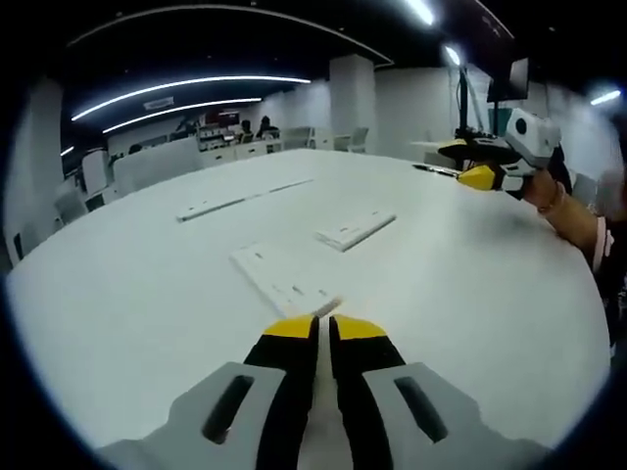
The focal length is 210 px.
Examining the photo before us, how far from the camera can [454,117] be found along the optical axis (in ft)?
9.995

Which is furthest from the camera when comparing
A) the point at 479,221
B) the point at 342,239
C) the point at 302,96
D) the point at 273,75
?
the point at 302,96

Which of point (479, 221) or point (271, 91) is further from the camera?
point (271, 91)

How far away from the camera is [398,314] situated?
0.124 meters

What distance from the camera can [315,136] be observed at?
11.291 ft

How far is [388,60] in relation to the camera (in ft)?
11.278

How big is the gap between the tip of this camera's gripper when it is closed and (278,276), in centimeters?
5.4

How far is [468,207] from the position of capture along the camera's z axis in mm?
298

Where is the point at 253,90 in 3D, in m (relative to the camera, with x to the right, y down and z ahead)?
(-1.969, -3.957, 4.665)

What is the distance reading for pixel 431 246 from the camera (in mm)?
196

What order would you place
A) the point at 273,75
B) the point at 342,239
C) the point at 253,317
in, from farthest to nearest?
the point at 273,75 > the point at 342,239 > the point at 253,317

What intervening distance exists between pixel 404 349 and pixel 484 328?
6.5 cm

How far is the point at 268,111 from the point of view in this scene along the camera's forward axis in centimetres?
542.3

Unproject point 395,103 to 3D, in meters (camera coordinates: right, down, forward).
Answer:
(1.631, -2.827, 3.789)

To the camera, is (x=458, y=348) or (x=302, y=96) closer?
(x=458, y=348)

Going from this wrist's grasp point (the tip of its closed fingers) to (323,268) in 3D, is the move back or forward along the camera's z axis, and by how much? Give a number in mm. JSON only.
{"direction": "forward", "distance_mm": 49}

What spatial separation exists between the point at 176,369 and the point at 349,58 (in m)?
5.334

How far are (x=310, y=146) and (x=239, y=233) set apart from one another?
3.467 m

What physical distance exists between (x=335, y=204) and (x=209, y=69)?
15.921 ft

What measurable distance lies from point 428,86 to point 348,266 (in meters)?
4.839

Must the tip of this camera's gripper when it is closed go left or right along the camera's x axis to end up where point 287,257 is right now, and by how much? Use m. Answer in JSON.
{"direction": "left", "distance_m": 0.030}

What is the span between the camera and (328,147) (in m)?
3.506

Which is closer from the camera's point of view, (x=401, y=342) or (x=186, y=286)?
(x=401, y=342)

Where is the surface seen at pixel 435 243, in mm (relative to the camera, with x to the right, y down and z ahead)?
(124, 15, 201)

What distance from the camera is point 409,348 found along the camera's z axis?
0.099 metres

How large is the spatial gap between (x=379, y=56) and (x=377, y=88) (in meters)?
0.866

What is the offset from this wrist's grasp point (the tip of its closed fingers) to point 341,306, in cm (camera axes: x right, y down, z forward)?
(1.6, 0.3, 1.0)
